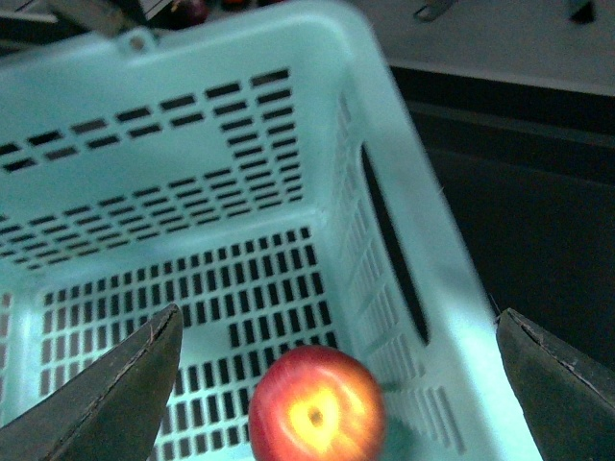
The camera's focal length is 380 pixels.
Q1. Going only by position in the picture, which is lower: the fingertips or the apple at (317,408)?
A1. the apple at (317,408)

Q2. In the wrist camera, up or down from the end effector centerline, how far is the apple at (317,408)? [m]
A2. 0.119 down

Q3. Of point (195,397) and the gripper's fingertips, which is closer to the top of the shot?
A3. the gripper's fingertips

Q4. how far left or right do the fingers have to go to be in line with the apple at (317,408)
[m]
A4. 0.002 left

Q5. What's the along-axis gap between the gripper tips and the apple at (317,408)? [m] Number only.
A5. 0.058

